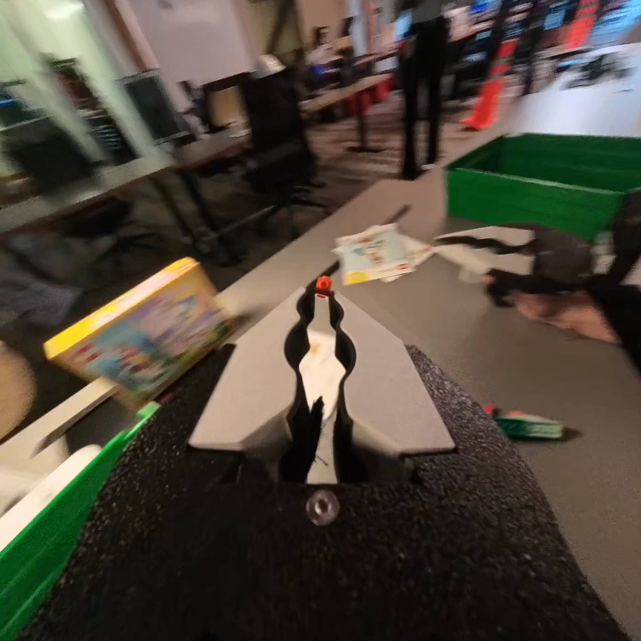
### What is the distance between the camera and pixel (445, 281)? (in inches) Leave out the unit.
18.2

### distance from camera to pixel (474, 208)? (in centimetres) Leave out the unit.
54.7

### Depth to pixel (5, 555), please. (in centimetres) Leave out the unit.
21.1

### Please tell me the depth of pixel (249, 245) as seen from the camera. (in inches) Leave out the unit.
91.5

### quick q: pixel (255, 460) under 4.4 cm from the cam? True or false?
False

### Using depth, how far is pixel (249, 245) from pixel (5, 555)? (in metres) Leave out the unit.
2.300

